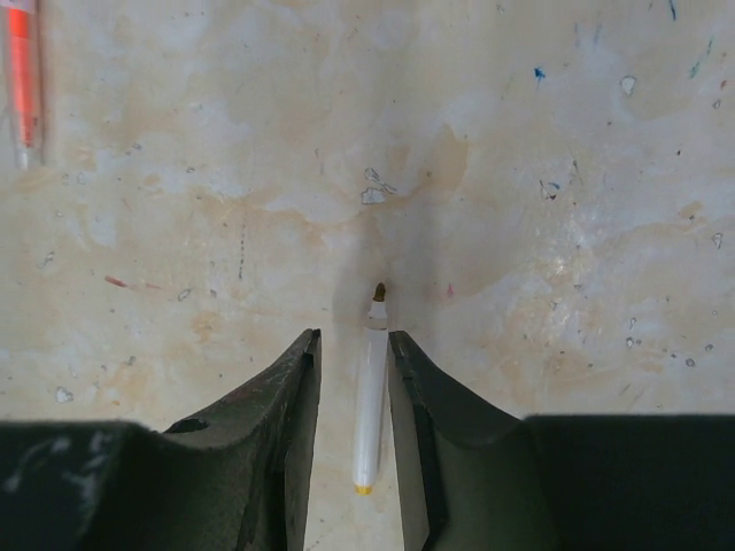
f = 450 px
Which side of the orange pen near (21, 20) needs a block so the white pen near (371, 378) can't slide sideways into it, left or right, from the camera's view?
right
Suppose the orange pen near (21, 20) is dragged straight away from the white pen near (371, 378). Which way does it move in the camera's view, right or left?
left
